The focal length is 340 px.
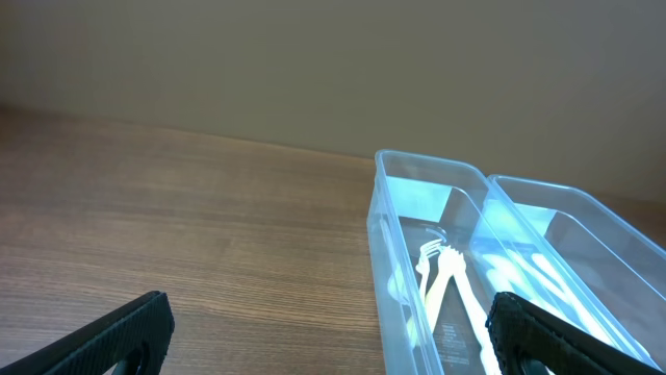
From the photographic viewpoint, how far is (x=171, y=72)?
0.551 meters

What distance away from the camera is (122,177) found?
1.446ft

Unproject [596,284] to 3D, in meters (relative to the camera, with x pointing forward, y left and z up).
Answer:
(0.390, -0.307, -0.112)

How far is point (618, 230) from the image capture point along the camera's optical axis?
366 mm

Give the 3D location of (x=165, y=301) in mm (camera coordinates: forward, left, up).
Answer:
(94, 47, -31)

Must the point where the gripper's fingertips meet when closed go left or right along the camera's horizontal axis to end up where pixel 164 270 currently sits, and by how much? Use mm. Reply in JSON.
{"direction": "left", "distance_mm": 159}

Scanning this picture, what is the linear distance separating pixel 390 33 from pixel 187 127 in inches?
15.05

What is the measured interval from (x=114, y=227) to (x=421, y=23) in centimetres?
50.2

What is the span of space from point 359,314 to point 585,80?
1.859 feet

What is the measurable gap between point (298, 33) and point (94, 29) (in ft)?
1.022

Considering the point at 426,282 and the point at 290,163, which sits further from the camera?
the point at 290,163

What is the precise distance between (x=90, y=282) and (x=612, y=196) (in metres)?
0.882

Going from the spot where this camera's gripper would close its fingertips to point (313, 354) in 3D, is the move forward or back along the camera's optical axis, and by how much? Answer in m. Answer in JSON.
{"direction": "forward", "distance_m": 0.177}

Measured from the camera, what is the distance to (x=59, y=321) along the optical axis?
0.258 metres

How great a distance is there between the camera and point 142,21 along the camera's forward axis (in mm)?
508

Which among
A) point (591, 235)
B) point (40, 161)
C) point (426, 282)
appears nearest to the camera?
point (426, 282)

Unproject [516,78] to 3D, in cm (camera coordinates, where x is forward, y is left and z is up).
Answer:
(56.8, -31.0, 18.6)

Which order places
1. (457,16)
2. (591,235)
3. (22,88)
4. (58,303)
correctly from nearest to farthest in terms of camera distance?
(58,303) → (591,235) → (457,16) → (22,88)

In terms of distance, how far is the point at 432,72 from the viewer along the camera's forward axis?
56.1cm

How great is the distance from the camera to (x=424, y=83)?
1.873 ft

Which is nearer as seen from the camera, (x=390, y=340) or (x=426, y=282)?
(x=390, y=340)

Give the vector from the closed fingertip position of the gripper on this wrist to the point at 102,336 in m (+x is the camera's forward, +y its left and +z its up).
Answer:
(-0.027, 0.046, 0.004)

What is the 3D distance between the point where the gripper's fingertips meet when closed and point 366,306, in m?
0.245

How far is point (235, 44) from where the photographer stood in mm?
530

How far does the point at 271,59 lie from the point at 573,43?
490mm

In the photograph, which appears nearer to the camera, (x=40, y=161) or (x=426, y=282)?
(x=426, y=282)

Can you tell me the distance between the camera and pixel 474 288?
372 mm
